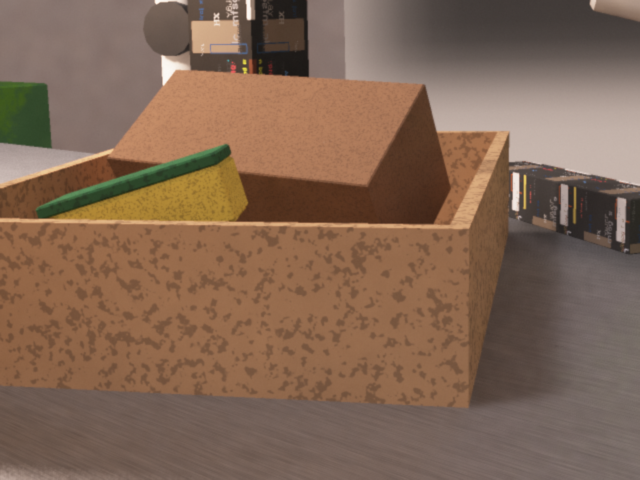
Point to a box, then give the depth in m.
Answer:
(576, 204), 0.795 m

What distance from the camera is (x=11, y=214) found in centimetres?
60.2

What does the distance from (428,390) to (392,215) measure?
17.8cm

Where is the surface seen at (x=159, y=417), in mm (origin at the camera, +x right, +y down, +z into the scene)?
(-66, 73, 459)

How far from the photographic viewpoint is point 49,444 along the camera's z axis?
0.43m

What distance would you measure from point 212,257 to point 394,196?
7.00 inches

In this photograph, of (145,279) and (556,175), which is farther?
(556,175)

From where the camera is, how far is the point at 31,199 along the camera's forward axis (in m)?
0.62

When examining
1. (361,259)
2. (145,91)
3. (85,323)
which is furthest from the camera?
(145,91)

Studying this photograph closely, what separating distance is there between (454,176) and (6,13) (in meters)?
3.66

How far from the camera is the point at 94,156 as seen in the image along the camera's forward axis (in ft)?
2.36

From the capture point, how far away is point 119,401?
1.575ft

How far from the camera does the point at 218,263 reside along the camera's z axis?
0.47 meters

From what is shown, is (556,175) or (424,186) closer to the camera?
(424,186)

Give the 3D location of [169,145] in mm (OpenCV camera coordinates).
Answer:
(-89, -56, 665)

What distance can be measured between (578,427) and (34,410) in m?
0.22

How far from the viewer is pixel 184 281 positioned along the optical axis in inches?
18.77

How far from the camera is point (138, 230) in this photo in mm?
476
